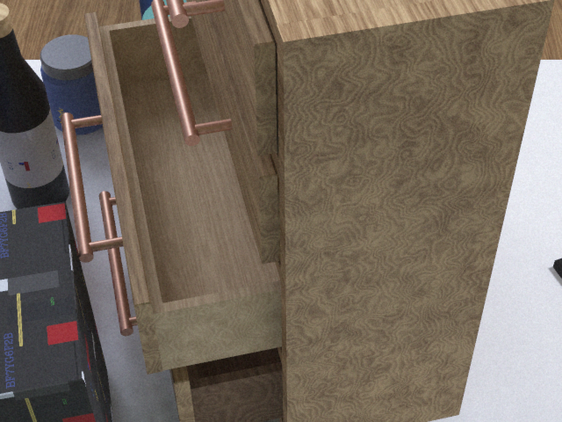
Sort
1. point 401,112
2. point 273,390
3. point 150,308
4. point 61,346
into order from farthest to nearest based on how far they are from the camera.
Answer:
1. point 273,390
2. point 150,308
3. point 61,346
4. point 401,112

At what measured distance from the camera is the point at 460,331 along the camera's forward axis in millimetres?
784

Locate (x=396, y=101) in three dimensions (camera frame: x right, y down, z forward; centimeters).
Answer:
(6.6, -6.3, 58.7)

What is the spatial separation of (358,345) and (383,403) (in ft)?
0.31

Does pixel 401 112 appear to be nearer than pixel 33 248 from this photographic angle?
Yes

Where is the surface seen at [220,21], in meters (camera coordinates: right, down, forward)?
(-0.041, -0.128, 0.688)

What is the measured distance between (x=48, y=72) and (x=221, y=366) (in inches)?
14.77

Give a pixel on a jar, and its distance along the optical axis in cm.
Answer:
(70, 80), 106.1 cm

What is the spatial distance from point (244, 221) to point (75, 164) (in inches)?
5.90

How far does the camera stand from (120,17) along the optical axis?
2.44 m

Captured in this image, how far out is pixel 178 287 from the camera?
2.695 feet

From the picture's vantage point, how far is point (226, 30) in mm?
664

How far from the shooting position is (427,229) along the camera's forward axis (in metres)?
0.68

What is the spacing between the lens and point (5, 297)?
0.69 meters

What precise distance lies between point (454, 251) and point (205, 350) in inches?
7.96

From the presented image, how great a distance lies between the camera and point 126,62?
3.170 ft

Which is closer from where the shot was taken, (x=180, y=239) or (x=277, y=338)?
(x=277, y=338)

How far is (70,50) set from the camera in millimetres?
1070
